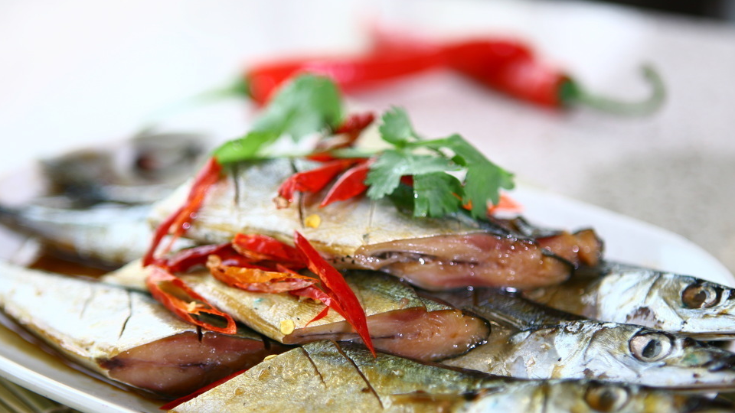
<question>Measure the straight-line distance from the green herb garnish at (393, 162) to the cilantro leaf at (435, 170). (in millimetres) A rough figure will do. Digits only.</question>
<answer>15</answer>
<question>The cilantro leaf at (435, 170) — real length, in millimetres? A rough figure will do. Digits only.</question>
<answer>38</answer>
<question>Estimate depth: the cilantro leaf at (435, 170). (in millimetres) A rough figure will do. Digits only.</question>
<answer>282</answer>
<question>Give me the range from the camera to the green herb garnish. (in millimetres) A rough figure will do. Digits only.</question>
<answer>290</answer>
